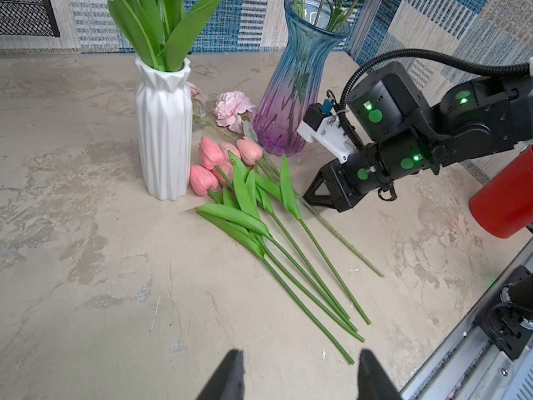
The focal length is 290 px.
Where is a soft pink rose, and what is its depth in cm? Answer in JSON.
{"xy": [235, 103], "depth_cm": 51.7}
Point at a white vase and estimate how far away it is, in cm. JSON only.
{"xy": [163, 94], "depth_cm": 29.4}
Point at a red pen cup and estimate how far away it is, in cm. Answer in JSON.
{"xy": [524, 191], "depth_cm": 53.8}
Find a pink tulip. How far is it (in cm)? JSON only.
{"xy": [203, 180], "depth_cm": 40.8}
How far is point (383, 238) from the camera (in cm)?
50.0
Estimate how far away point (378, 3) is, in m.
0.893
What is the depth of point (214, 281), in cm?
36.2
